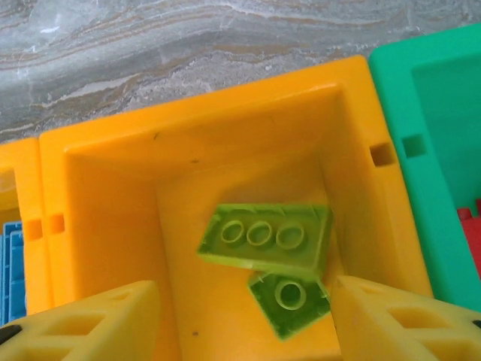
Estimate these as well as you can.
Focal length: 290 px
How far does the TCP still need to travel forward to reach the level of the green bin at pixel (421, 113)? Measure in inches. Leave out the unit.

0.9

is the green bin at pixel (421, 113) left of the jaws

No.

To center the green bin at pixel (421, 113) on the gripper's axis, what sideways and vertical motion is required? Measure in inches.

right: 2.2, up: 2.1

